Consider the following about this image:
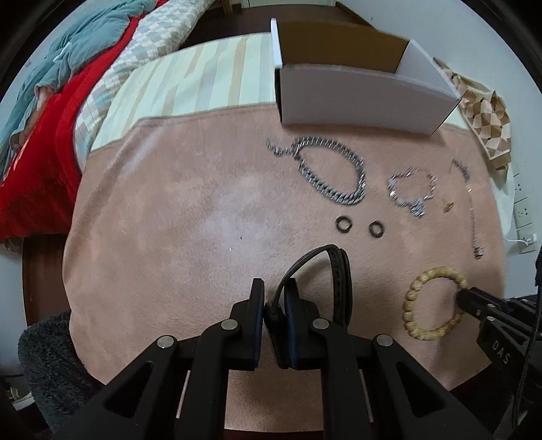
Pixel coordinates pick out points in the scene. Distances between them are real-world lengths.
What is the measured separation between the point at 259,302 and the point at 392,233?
0.13 meters

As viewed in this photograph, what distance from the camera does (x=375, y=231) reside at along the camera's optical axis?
0.16 m

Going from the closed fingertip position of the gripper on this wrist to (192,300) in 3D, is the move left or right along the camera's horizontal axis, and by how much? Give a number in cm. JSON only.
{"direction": "left", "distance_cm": 6.5}

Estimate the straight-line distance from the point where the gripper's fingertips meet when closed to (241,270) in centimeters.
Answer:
3.6

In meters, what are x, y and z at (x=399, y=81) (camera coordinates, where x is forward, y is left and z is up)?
(0.115, -0.105, 0.123)

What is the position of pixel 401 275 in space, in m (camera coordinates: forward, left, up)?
(0.147, -0.108, -0.038)

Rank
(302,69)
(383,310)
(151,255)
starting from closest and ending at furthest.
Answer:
(302,69) < (383,310) < (151,255)

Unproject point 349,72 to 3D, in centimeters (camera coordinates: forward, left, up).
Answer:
(11.7, -5.9, 12.1)

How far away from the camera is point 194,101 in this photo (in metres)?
0.20

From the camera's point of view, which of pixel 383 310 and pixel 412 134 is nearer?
pixel 383 310

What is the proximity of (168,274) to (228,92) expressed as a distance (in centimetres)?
20.7

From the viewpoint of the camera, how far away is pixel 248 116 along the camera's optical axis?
0.19 metres

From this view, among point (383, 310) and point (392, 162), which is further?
point (392, 162)

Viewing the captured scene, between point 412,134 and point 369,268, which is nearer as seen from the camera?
point 369,268

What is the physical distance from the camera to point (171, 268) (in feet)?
0.53

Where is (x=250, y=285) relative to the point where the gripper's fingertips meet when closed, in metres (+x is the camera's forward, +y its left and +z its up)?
(0.025, 0.017, -0.007)

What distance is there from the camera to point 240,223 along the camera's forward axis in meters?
0.17

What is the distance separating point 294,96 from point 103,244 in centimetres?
24.1

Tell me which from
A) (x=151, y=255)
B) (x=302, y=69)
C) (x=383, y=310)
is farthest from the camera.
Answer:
(x=151, y=255)

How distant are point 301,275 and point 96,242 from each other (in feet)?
0.72

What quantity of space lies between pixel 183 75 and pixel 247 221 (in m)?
0.25

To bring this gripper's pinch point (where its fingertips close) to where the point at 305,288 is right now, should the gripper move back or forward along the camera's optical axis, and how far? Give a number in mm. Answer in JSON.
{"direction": "forward", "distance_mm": 21}

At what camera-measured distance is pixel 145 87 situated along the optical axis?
0.739 ft

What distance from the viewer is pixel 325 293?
0.15 m

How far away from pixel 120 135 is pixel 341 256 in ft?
0.98

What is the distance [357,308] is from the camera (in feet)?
0.47

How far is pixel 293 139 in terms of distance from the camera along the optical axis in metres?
0.18
